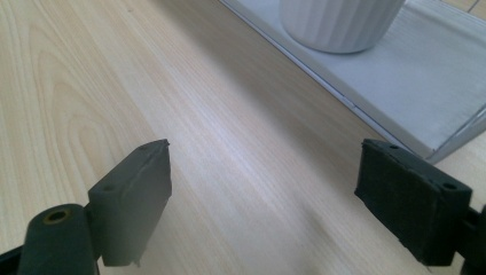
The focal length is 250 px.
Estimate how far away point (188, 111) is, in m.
0.167
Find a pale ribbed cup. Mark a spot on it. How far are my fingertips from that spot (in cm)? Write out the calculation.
Where the fingertips would meet: at (262, 151), depth ≈ 11.2 cm
Pale ribbed cup: at (337, 18), depth ≈ 15.1 cm
Forward = object depth - fingertip depth = 15.1 - 11.2 = 3.9 cm
Right of the fingertips ≈ 4.9 cm
Down from the fingertips ≈ -7.9 cm
Straight-line distance = √(forward² + right² + down²) = √(3.9² + 4.9² + (-7.9)²) = 10.1 cm
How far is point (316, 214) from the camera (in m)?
0.131
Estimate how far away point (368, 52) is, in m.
0.178
